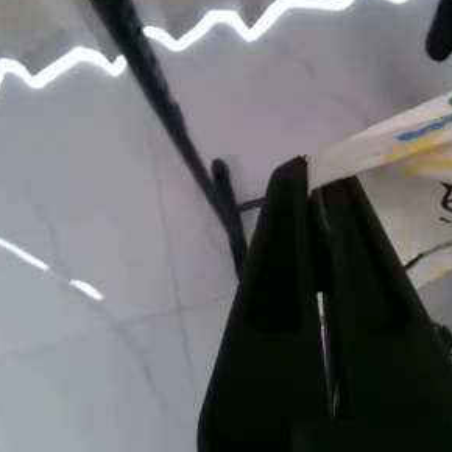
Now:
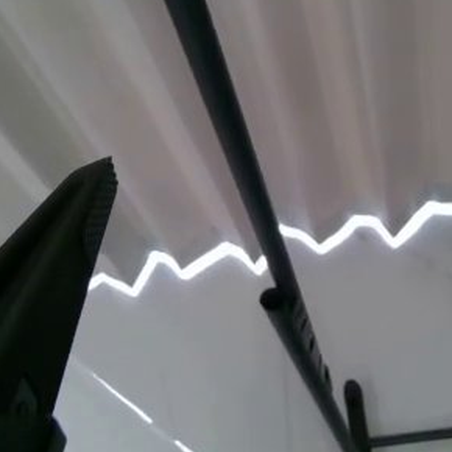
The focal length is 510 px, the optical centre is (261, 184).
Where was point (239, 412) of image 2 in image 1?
[112, 203]
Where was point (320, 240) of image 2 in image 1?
[176, 37]
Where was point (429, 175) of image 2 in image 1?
out of view
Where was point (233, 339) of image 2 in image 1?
[98, 140]
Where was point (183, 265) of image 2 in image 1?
[33, 72]
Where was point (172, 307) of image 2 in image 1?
[29, 118]
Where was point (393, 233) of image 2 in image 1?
[249, 24]
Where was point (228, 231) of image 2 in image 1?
[79, 33]
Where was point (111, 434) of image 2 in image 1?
out of view
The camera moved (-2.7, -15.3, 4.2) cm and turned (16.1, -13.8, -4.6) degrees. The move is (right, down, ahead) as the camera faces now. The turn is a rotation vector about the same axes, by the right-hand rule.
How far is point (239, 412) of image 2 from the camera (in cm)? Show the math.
Same point in image 1: (112, 203)
Lens distortion: small
With the camera's turn undone = (112, 203) rotated by (-16.1, 13.8, 4.6) degrees = (229, 341)
Shift in y = 341 - 412 = -71 px
Pixels from centre = 341 - 184 = 157 px
Depth = (focal length × move down - pixels from centre × move ahead) / shift = (510 × (-15.3) - 157 × 4.2) / (-71) = (-7803 - 659.4) / (-71) = -8462.4 / (-71) = 119.2 cm
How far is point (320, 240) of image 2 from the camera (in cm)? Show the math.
Same point in image 1: (176, 37)
Lens distortion: small
With the camera's turn undone = (176, 37) rotated by (-16.1, 13.8, 4.6) degrees = (307, 184)
Shift in y = 184 - 240 = -56 px
Pixels from centre = 184 - 184 = 0 px
Depth = (focal length × move down - pixels from centre × move ahead) / shift = (510 × (-15.3) - 0 × 4.2) / (-56) = (-7803 - 0) / (-56) = -7803 / (-56) = 139.3 cm
